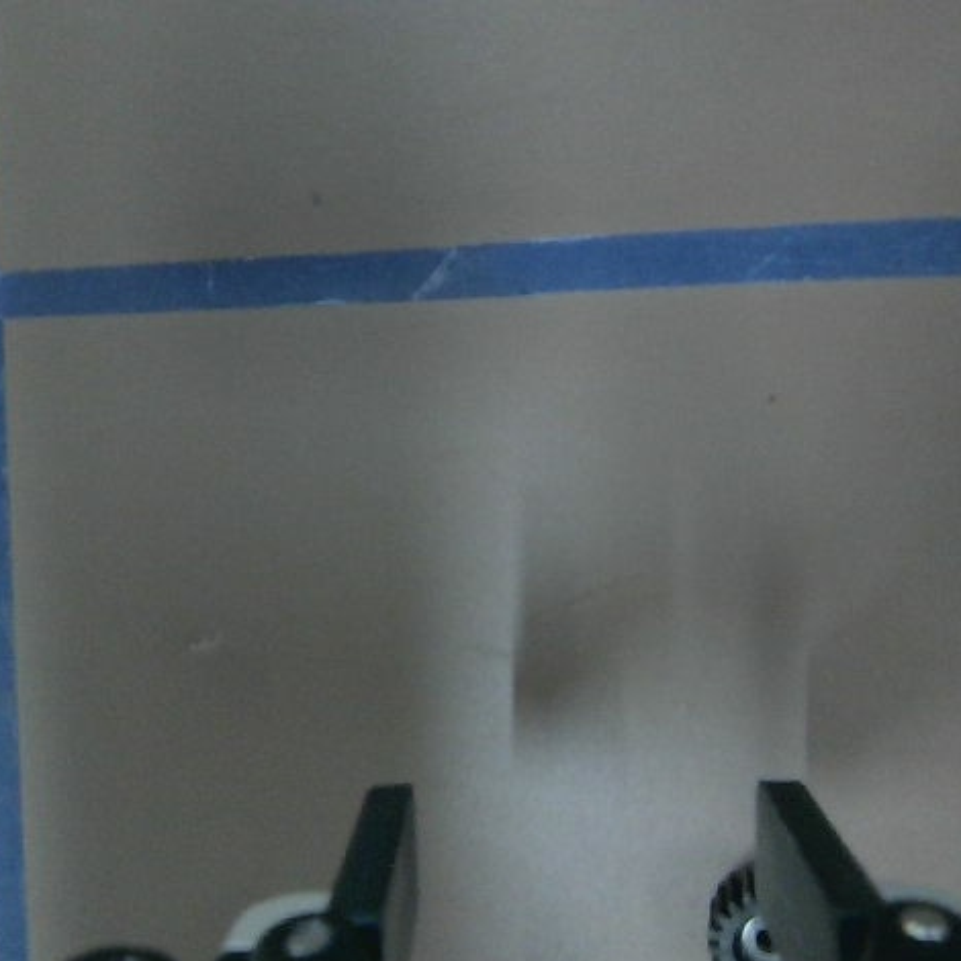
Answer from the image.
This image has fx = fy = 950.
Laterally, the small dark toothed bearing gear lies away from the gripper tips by 1.2 inches right.
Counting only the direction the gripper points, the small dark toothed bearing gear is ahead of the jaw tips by 0.5 inches.
